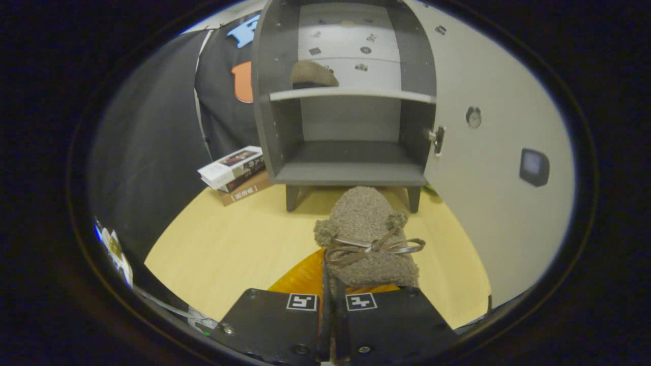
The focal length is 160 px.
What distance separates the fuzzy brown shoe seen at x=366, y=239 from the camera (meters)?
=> 0.126
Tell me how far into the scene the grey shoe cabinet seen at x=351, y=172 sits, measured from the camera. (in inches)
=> 15.5
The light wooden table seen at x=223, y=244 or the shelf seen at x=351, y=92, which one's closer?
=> shelf
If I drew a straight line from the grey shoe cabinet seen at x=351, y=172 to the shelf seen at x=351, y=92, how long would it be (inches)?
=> 8.3
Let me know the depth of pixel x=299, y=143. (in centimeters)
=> 54.4
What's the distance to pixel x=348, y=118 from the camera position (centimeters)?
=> 53.9
